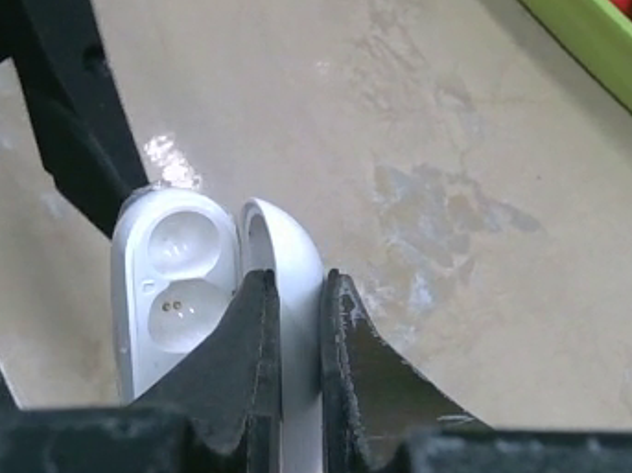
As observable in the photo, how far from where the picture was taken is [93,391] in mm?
418

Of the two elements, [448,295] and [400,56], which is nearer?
[448,295]

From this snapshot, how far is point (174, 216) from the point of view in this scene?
0.14 metres

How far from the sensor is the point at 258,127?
488 millimetres

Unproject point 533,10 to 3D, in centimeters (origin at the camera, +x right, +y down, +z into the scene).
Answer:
(16.5, -17.2, 54.1)

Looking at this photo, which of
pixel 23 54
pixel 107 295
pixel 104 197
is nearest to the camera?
pixel 23 54

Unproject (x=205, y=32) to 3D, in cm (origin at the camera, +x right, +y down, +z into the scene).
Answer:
(-7.9, -14.6, 50.9)

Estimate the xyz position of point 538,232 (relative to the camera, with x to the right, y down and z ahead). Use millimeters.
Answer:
(149, -3, 485)

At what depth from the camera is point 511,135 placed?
1.670 ft

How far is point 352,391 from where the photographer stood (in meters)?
0.09

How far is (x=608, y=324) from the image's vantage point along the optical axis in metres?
0.47

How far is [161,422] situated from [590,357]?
1.520 ft

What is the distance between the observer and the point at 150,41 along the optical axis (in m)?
0.50

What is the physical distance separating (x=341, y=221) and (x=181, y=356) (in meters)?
0.33

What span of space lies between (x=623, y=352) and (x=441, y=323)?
0.390 ft

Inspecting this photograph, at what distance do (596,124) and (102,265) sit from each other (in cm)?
35.6

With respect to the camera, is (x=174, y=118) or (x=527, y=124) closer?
(x=174, y=118)

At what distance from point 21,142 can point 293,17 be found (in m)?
0.21

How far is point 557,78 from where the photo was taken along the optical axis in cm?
53.0

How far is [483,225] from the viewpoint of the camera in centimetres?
48.2

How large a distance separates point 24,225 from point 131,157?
272 mm

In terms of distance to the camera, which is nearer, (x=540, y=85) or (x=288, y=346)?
(x=288, y=346)

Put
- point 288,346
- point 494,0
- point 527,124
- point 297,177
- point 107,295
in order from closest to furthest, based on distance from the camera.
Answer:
point 288,346, point 107,295, point 297,177, point 527,124, point 494,0
